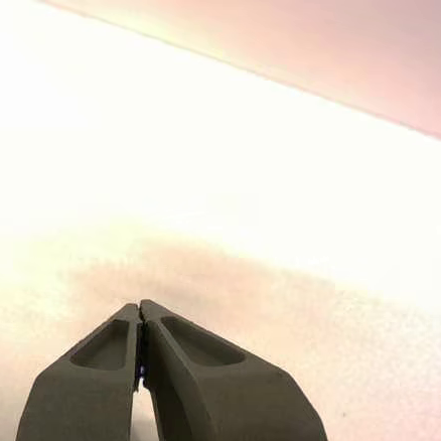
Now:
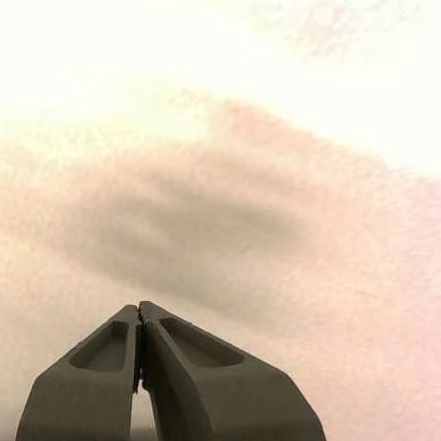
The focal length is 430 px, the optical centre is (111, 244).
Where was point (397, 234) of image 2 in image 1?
[240, 254]
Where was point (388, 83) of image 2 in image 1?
[212, 167]
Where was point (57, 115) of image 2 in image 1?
[24, 198]
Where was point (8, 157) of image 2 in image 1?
out of view
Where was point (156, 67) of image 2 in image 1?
[83, 167]
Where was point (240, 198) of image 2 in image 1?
[142, 241]
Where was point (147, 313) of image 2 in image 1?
on the gripper
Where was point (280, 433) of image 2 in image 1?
on the gripper
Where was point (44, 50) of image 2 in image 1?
[16, 161]
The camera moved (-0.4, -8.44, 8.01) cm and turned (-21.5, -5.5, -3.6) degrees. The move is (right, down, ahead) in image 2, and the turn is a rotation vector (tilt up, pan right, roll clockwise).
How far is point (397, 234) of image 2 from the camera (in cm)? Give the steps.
Match in image 1: (240, 254)
Lens distortion: small
With the camera's turn undone = (240, 254) rotated by (21.5, 5.5, 3.6) degrees = (301, 94)
Shift in y = 94 - 234 = -140 px
Pixels from centre = 94 - 244 = -150 px
Depth = (focal length * move down - pixels from centre * move ahead) / shift = (430 * (-8.44) - (-150) * 8.01) / (-140) = (-3629.2 - (-1201.5)) / (-140) = -2427.7 / (-140) = 17.3 cm
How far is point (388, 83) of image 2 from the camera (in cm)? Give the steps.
Match in image 1: (212, 167)
Lens distortion: small
With the camera's turn undone = (212, 167) rotated by (21.5, 5.5, 3.6) degrees = (288, -17)
Shift in x = 288 - 388 = -100 px
Pixels from centre = 288 - 111 = 177 px
Depth = (focal length * move right - pixels from centre * move ahead) / shift = (430 * (-0.4) - 177 * 8.01) / (-100) = (-172 - 1417.77) / (-100) = -1589.77 / (-100) = 15.9 cm
